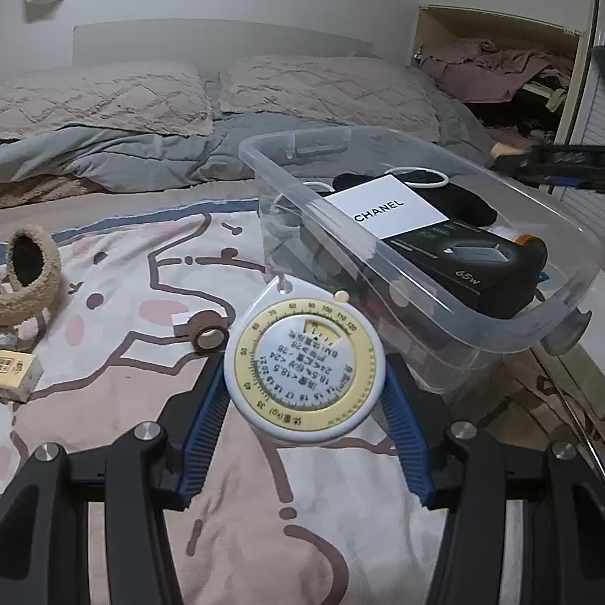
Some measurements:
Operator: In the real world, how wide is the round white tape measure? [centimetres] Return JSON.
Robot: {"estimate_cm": 5.0}
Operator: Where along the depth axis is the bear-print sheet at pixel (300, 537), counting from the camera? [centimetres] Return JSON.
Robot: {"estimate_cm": 22.1}
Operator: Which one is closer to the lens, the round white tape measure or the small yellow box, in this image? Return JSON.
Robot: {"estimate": "round white tape measure"}
